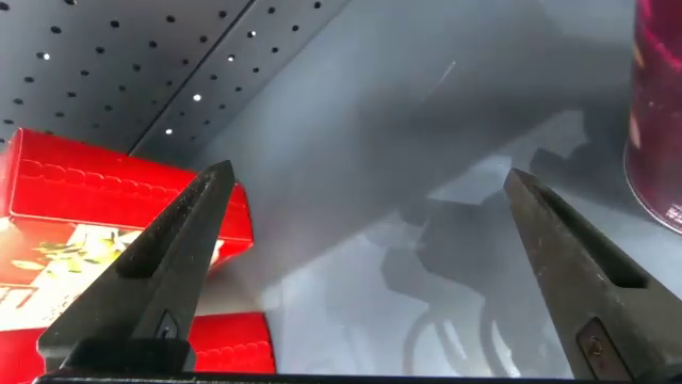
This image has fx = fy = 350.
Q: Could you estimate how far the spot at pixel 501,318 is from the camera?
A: 6.5 inches
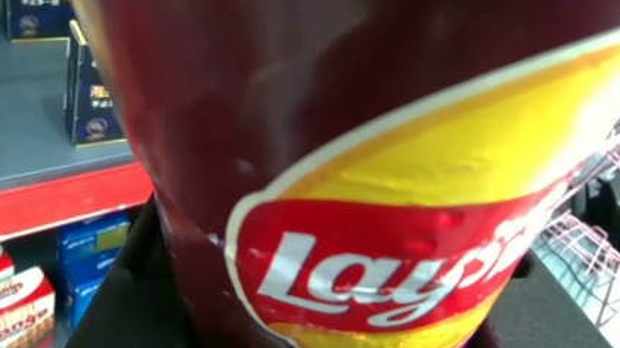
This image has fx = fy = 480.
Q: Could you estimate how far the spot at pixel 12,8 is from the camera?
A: 17.4 inches
